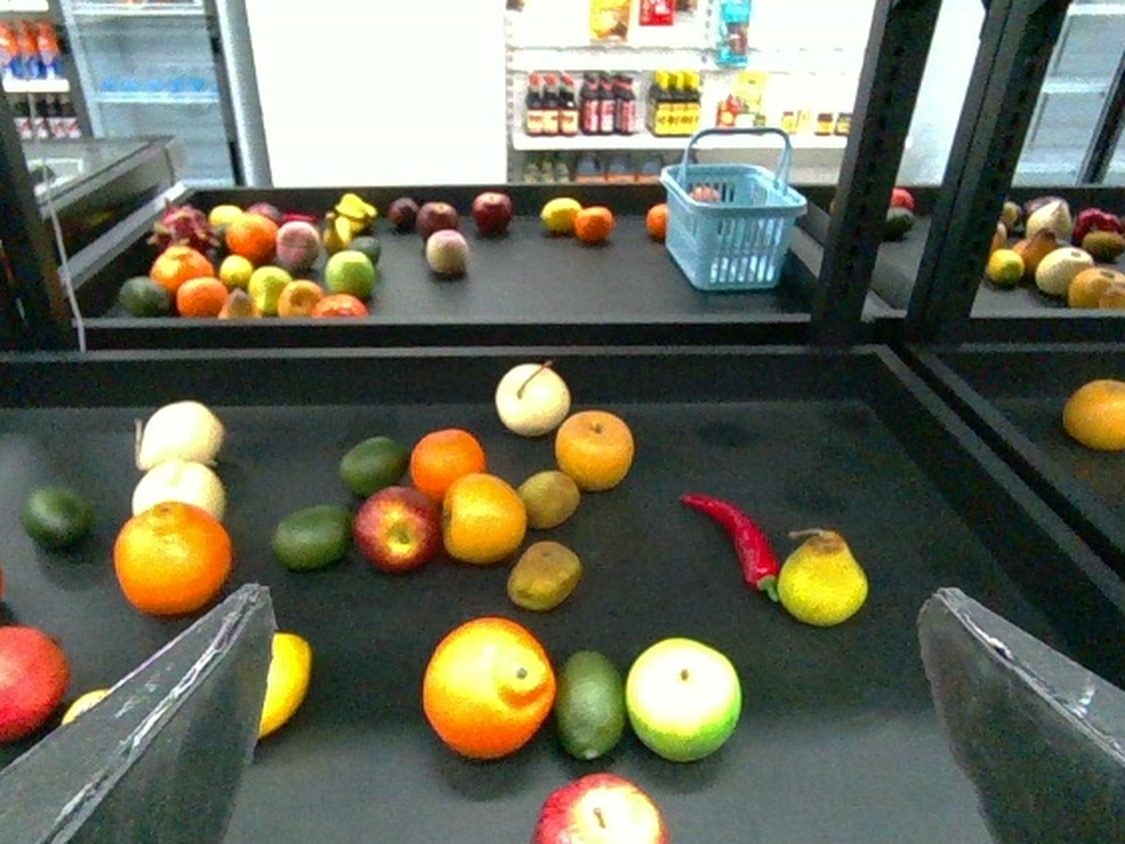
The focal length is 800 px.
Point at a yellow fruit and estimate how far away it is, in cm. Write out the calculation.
Pixel: (292, 651)
Edge pixels: (281, 727), (294, 634)
Span in pixels = √((294 - 281)² + (727 - 634)²) = 94 px
Physical span ≈ 6.9 cm
Distance = focal length × physical span / span in pixels = 800 × 6.9 / 94 = 58.7 cm
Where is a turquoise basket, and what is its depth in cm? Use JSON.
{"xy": [728, 239], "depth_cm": 138.6}
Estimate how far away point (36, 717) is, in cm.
57.1
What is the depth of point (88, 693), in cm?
63.0
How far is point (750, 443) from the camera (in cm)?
94.8
